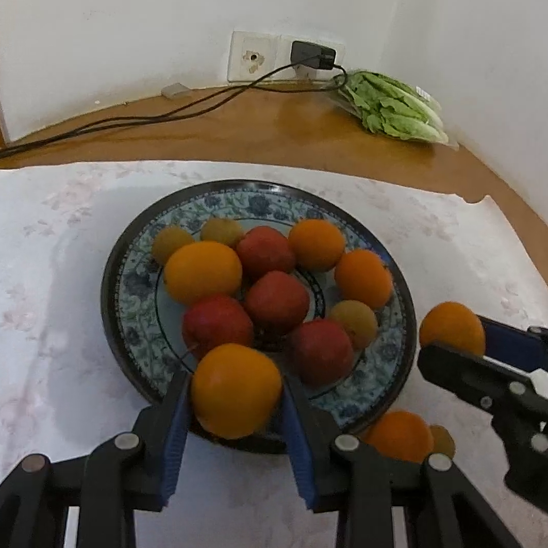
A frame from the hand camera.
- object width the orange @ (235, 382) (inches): 1.2
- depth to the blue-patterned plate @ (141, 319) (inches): 6.1
